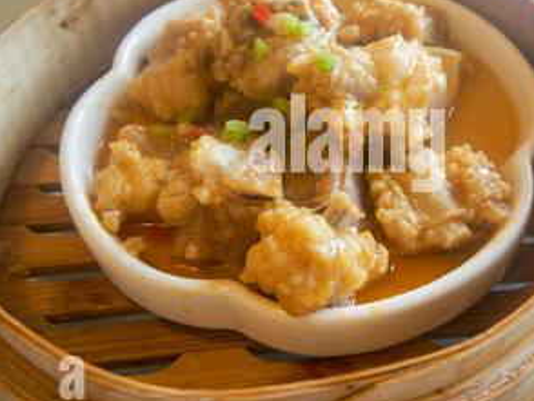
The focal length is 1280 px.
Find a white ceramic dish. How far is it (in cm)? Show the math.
Pixel: (257, 305)
Endpoints: (75, 218), (533, 185)
Span in the image = √((533 − 75)² + (218 − 185)²) = 459 px
Real span ≈ 11.8 cm
Distance from the camera = focal length × real span / span in the image = 1280 × 11.8 / 459 = 32.9 cm
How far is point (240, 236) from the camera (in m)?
0.34
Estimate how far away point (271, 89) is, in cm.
35.0
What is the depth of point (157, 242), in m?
0.35
